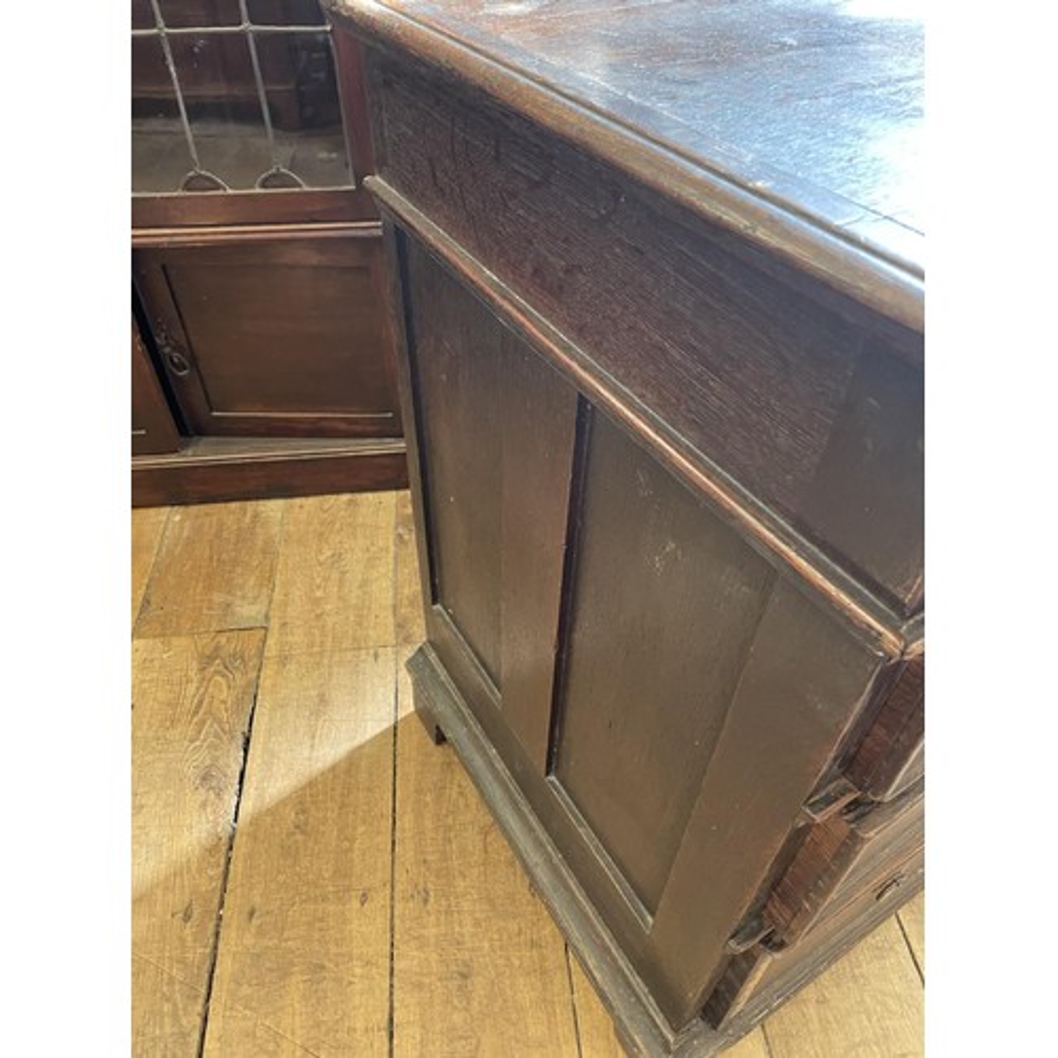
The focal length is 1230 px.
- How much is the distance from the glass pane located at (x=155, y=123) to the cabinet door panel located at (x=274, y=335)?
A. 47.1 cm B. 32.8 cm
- B
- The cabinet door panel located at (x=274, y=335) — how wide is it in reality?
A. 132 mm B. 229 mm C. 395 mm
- C
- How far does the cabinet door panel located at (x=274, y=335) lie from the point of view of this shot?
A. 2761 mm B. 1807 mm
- B
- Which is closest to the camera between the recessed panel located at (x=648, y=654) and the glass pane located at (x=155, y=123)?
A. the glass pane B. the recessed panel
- B
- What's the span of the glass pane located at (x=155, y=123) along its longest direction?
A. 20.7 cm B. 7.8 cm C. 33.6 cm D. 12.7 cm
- A
